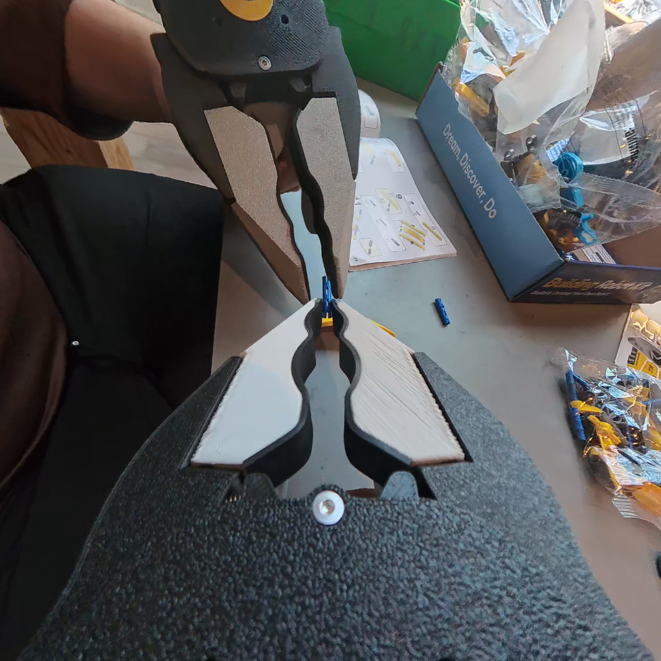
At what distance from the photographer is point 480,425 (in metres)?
0.07

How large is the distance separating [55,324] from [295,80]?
0.24 meters

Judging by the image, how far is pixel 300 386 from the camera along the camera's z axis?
88 mm

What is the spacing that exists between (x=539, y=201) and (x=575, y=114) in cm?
5.7

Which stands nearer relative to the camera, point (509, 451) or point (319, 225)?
point (509, 451)

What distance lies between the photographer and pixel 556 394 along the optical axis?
8.98 inches

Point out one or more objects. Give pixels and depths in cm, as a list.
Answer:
- blue box [501,200]: 27.0 cm

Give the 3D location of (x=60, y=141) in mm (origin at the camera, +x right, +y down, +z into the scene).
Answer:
(-672, -470, 690)

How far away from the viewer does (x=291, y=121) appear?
15.9cm

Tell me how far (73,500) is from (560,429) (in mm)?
346

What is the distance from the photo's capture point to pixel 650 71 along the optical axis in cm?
20.1

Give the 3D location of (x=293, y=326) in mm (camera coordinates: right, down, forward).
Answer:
(-15, -2, 112)

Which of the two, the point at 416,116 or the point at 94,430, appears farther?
the point at 416,116

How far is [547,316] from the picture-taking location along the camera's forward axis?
0.894 feet

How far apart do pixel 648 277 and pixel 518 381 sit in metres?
0.18

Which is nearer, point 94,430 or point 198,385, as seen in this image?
point 94,430

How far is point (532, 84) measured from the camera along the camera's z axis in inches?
8.75

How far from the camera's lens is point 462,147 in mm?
317
